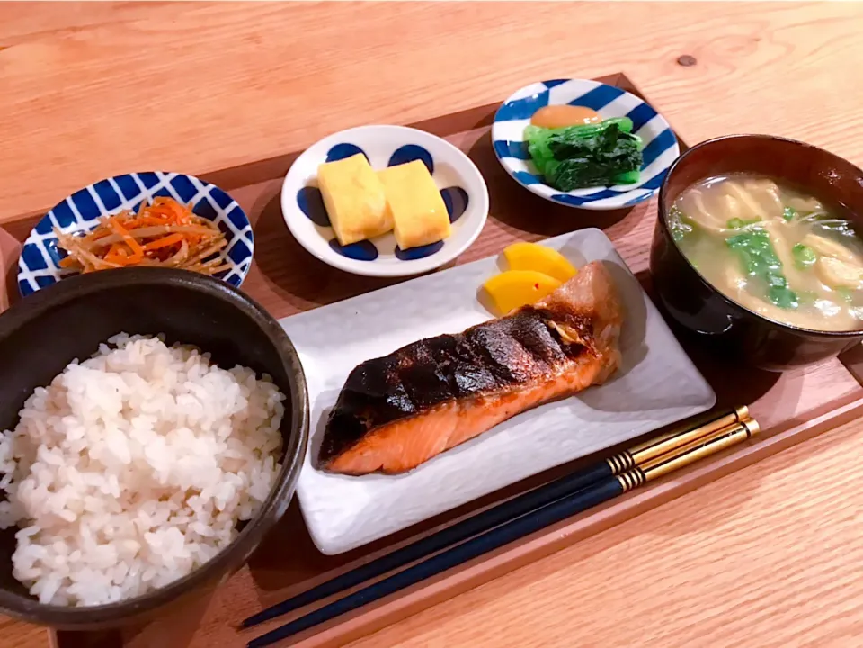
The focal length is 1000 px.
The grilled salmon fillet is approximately 0.046 metres in width.
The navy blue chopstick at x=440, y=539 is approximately 0.007 metres in width.
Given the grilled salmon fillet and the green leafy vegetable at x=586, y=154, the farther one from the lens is the green leafy vegetable.
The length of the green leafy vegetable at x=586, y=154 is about 0.063 metres.
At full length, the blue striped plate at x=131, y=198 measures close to 0.112 metres.
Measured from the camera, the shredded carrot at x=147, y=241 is 0.512 metres away.
